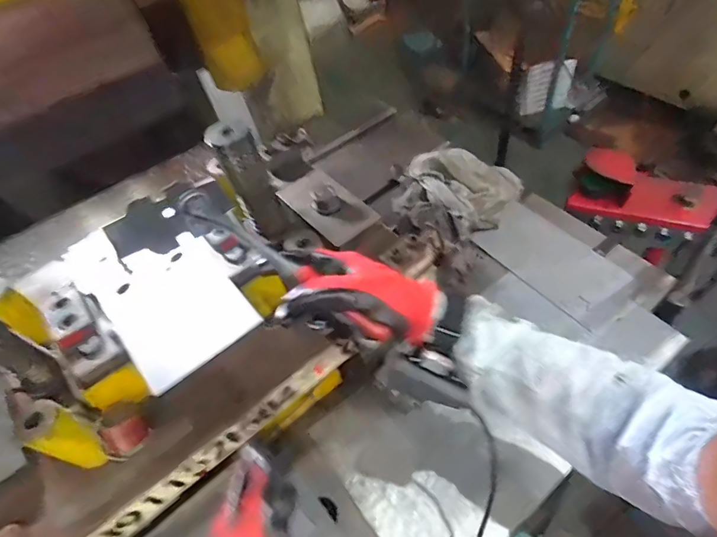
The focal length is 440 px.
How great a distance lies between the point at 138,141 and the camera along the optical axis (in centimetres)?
207.2

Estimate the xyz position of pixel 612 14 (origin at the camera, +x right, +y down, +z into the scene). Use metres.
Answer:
(1.324, -1.324, 2.189)

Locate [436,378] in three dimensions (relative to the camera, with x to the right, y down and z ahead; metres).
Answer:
(0.065, 0.092, 0.364)

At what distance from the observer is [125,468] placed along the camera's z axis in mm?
497

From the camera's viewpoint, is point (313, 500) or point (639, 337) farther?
point (639, 337)

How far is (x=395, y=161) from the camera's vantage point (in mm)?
1089

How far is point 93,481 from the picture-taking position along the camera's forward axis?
0.497 metres

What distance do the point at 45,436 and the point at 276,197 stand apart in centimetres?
39.5

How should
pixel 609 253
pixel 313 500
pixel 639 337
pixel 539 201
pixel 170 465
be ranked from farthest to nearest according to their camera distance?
pixel 539 201 → pixel 609 253 → pixel 639 337 → pixel 313 500 → pixel 170 465

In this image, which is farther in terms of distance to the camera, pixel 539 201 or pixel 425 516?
pixel 539 201

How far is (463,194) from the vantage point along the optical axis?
79.3 cm

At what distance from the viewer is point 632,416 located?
31.6cm

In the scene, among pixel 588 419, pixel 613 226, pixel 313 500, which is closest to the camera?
pixel 588 419

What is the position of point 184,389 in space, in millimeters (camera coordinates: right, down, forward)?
(-190, 134, 515)

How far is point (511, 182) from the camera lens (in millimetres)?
821

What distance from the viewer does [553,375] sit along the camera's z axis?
34.2 centimetres

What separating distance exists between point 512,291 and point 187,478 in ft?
1.731

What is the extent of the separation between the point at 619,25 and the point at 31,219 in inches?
119.59

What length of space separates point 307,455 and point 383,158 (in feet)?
2.399

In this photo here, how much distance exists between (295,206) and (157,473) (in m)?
0.371

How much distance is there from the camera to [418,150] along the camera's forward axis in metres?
1.097

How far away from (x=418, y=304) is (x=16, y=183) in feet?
7.369

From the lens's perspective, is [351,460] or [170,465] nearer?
[170,465]
